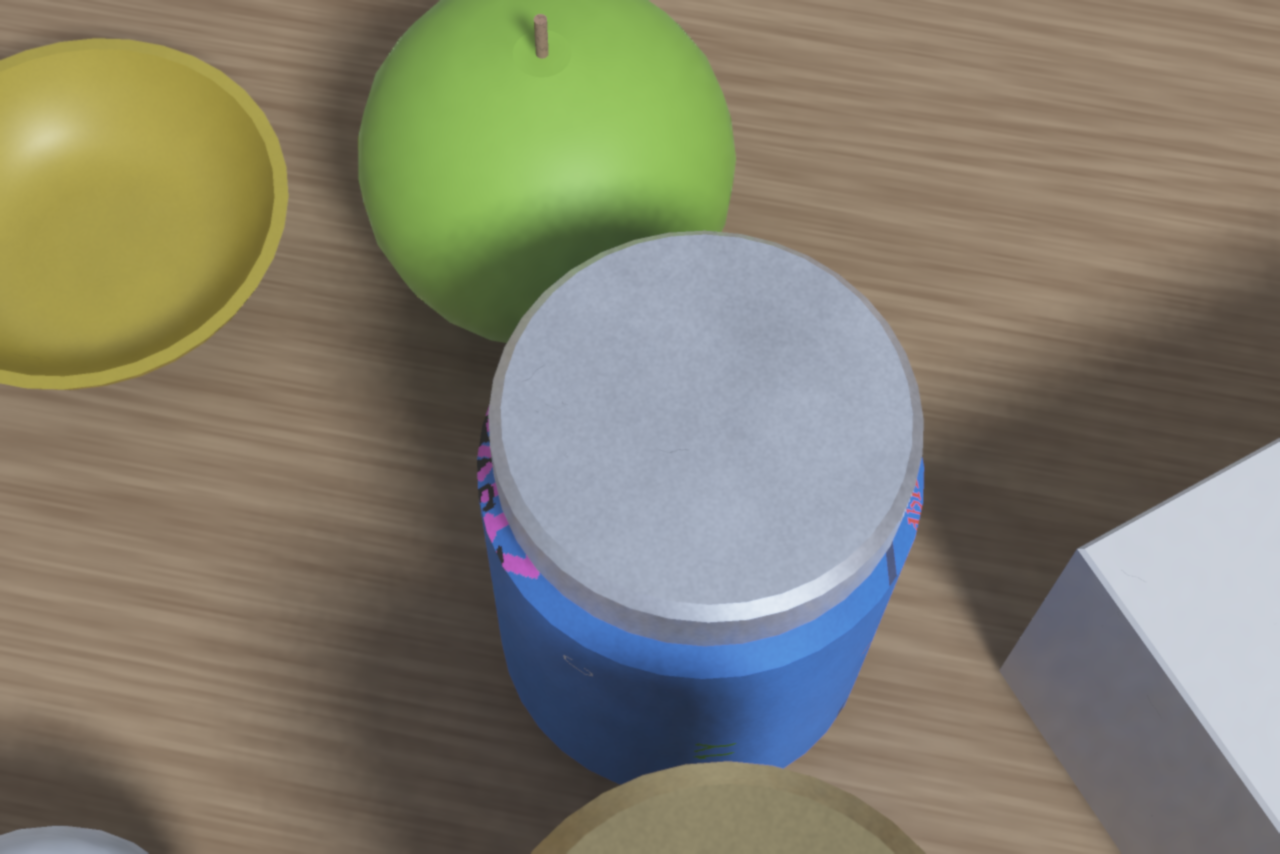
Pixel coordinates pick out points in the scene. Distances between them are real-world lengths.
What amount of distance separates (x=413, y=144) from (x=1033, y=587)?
0.156m

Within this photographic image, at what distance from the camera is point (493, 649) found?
363 millimetres

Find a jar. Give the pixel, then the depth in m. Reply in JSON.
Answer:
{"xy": [696, 500], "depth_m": 0.270}

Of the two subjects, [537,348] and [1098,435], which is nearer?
[537,348]

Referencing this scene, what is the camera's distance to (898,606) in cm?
36.9

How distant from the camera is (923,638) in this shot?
1.200ft

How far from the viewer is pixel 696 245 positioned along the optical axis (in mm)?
289

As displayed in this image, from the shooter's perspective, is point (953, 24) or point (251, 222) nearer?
point (251, 222)

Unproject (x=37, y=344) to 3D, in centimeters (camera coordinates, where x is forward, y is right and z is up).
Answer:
(38.6, -13.1, 1.8)

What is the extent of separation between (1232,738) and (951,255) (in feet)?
0.495

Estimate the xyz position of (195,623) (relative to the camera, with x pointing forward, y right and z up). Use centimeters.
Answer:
(36.4, -9.1, -4.0)

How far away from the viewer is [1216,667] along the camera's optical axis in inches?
11.52

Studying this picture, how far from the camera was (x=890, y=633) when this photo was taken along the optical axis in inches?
14.42

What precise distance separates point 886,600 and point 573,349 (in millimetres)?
68

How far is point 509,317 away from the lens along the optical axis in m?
0.354

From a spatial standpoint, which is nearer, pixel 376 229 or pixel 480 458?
pixel 480 458

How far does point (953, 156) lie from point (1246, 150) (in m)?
0.070

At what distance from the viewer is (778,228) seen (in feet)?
1.341
